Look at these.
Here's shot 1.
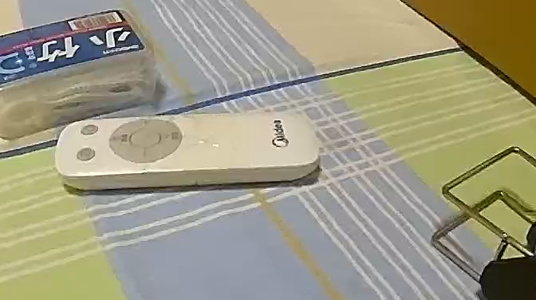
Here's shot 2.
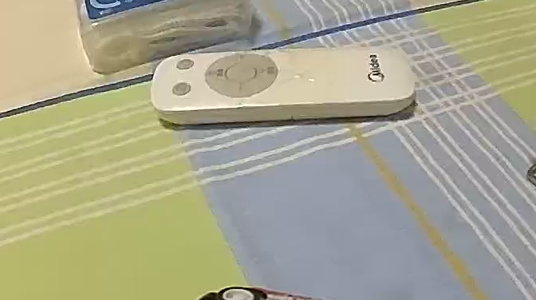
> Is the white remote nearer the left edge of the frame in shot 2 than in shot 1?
no
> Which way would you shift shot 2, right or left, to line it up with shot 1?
left
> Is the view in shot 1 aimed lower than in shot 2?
no
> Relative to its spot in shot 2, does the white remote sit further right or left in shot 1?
left
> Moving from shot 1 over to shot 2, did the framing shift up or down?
down
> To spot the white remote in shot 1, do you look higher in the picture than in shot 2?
no
